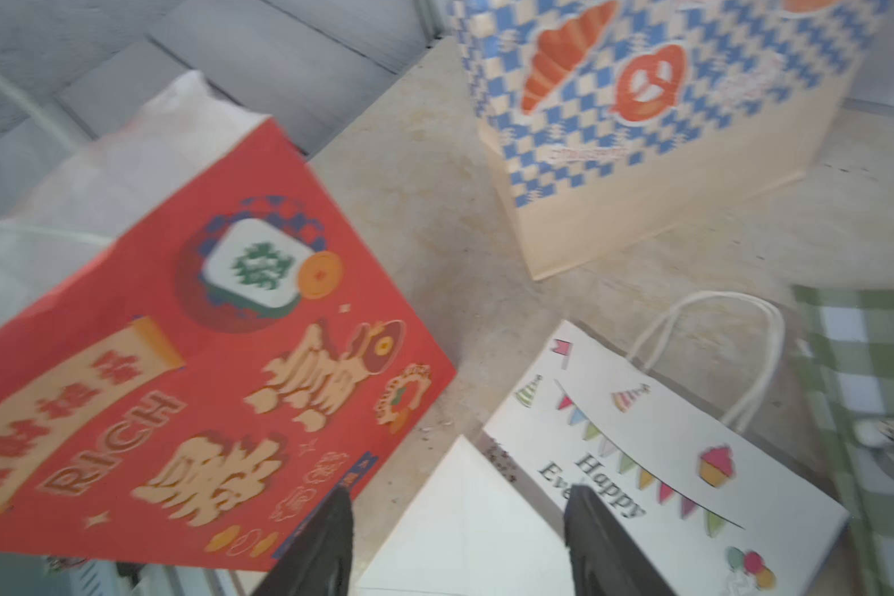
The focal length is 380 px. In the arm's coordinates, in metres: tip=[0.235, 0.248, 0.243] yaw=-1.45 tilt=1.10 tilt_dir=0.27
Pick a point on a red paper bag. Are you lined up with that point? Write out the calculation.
Red paper bag: pixel (218, 377)
Spot straight below the gripper: (550, 542)
Gap right in the picture: about -0.136 m
Gap up in the picture: about 0.056 m
Picture right, in the arm's axes = (cos(yaw), sin(yaw)) = (cos(-1.45), sin(-1.45)) = (0.121, -0.993)
Picture up, in the arm's axes = (-sin(yaw), cos(yaw)) = (0.993, 0.121)
Move = gap right * picture right + gap up * picture up = -0.136 * (0.121, -0.993) + 0.056 * (0.993, 0.121) = (0.039, 0.142) m
New position = tip + move = (0.235, 0.248) + (0.039, 0.142) = (0.274, 0.390) m
Length of the move = sqrt(0.039^2 + 0.142^2) = 0.147 m
Lined up (within 0.02 m)? 0.147 >= 0.02, so no
